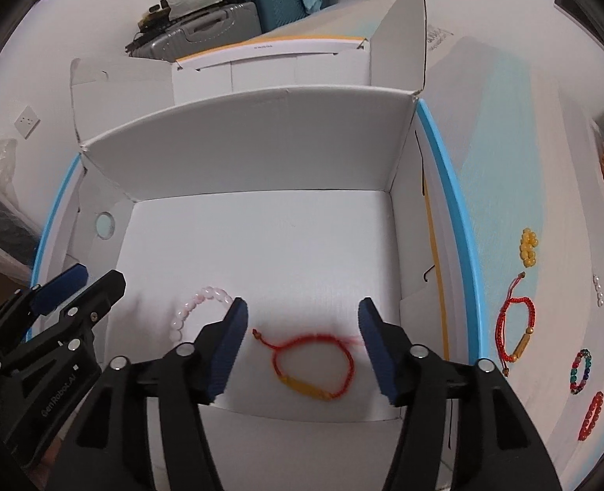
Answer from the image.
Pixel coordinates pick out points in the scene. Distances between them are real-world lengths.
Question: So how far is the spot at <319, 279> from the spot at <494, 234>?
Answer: 20.2 centimetres

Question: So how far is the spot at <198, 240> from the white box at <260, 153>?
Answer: 11.1 centimetres

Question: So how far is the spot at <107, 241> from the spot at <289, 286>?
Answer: 23.1 centimetres

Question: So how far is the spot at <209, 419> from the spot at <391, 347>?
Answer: 16.2 centimetres

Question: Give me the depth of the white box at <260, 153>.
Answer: 20.1 centimetres

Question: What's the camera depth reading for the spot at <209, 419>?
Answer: 14.6 centimetres

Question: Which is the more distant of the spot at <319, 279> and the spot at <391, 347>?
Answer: the spot at <319, 279>

